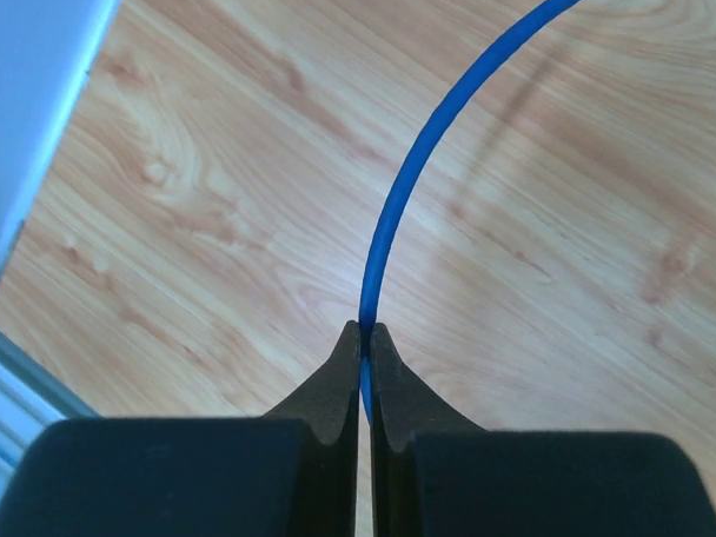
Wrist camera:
The spot at (115, 112) vs the spot at (466, 443): is the first one farther from the camera? (yes/no)
yes
What distance separates the spot at (611, 342) from the camera? A rough figure will do.
about 22 centimetres
Is the spot at (641, 27) less than 30 centimetres out from the lens? (yes/no)
yes
Let me check the distance from the spot at (466, 443) to the spot at (641, 27). A rough figure will do.
about 24 centimetres
How far into the scene is the spot at (60, 65), counting from the camera? A rough figure will do.
about 31 centimetres
Compute the norm of the vector from the spot at (60, 65) to the spot at (192, 107). A rough figure will do.
about 13 centimetres
How distant is the spot at (534, 143) from the spot at (611, 342)? A rough figure will do.
about 11 centimetres
